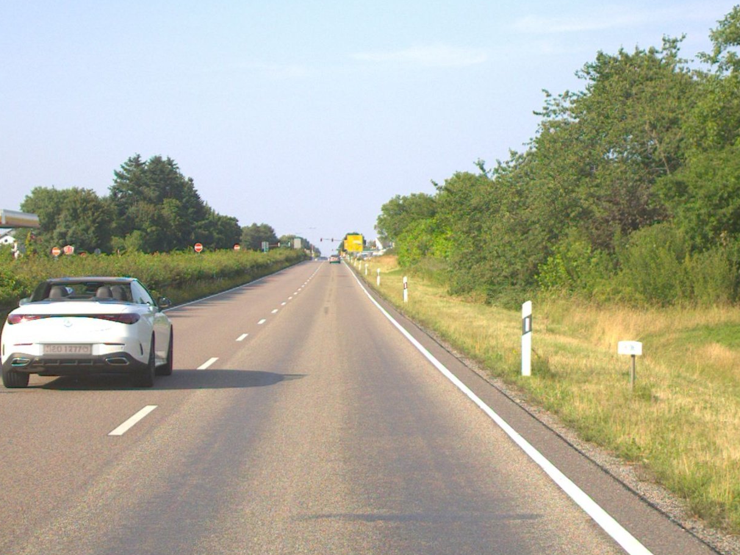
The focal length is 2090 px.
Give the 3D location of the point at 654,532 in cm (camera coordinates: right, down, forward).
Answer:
(164, 146, 1205)

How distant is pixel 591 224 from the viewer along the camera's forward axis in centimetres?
7748

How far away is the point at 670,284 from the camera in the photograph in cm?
6457

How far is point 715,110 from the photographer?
238 feet

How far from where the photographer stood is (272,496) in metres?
13.9

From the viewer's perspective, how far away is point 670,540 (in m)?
11.7

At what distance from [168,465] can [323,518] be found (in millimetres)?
3508

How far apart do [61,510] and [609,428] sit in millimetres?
7917

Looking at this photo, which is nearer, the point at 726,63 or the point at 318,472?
the point at 318,472

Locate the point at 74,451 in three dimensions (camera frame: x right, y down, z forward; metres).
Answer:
(-2.42, 1.41, 17.02)

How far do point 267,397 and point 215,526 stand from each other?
12.1m

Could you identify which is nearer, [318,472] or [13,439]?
[318,472]

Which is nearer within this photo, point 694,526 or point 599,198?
point 694,526

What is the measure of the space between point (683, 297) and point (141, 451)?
49.1 metres

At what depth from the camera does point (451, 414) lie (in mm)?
21530

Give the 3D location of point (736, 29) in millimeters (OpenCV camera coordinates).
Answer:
(12577, -8472, 72067)

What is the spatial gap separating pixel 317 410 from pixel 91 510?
9.15 m

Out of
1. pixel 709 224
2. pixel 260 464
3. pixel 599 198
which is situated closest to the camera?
pixel 260 464

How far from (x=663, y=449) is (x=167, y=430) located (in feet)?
15.8

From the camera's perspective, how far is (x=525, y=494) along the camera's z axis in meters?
14.1

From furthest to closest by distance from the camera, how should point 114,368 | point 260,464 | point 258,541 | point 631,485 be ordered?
point 114,368 > point 260,464 > point 631,485 > point 258,541

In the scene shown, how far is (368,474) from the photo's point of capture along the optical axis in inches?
597

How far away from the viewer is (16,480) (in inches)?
581
